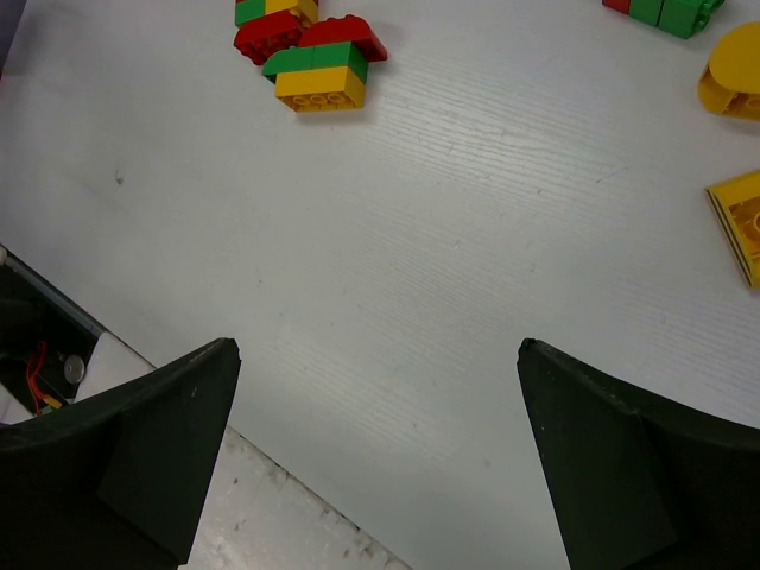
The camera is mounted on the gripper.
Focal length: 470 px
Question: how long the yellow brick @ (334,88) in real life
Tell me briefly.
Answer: At its longest, the yellow brick @ (334,88) measures roughly 0.069 m.

